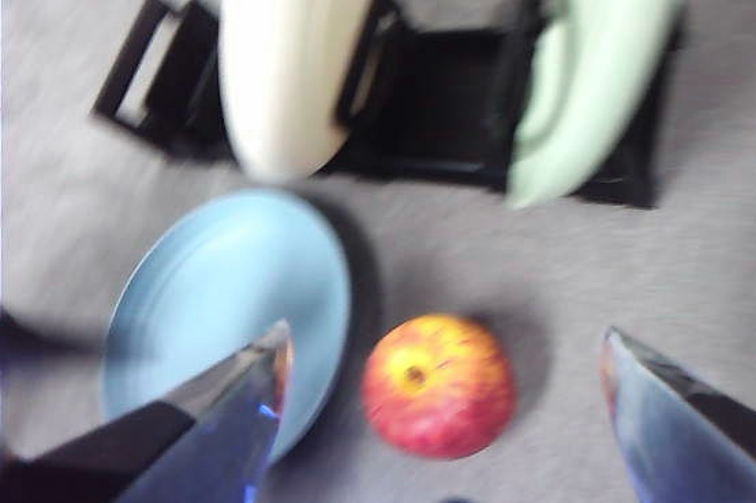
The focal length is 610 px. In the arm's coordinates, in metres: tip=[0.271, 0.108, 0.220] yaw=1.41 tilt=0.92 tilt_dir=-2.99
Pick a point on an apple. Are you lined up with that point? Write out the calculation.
Apple: at (440, 386)
Spot straight below the gripper: (601, 463)
Offset right in the image ≈ -0.059 m
Offset up in the image ≈ 0.028 m
Image right, in the arm's axes = (cos(yaw), sin(yaw)) = (cos(1.41), sin(1.41)) = (0.160, 0.987)
Image up, in the arm's axes = (-sin(yaw), cos(yaw)) = (-0.987, 0.160)
Move = offset right · image right + offset up · image up = -0.059 · (0.160, 0.987) + 0.028 · (-0.987, 0.160) = (-0.037, -0.054) m
New position = tip + move = (0.271, 0.108) + (-0.037, -0.054) = (0.234, 0.054) m
Length of the move = √((-0.037)² + (-0.054)²) = 0.065 m
Lined up (within 0.02 m)? 0.065 ≥ 0.02, so no
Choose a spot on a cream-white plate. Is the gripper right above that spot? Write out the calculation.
Cream-white plate: at (294, 30)
Spot straight below the gripper: (601, 463)
Offset right in the image ≈ -0.096 m
Offset up in the image ≈ 0.174 m
Image right, in the arm's axes = (cos(yaw), sin(yaw)) = (cos(1.41), sin(1.41)) = (0.160, 0.987)
Image up, in the arm's axes = (-sin(yaw), cos(yaw)) = (-0.987, 0.160)
Move = offset right · image right + offset up · image up = -0.096 · (0.160, 0.987) + 0.174 · (-0.987, 0.160) = (-0.187, -0.067) m
New position = tip + move = (0.271, 0.108) + (-0.187, -0.067) = (0.084, 0.041) m
Length of the move = √((-0.187)² + (-0.067)²) = 0.199 m
Lined up (within 0.02 m)? 0.199 ≥ 0.02, so no
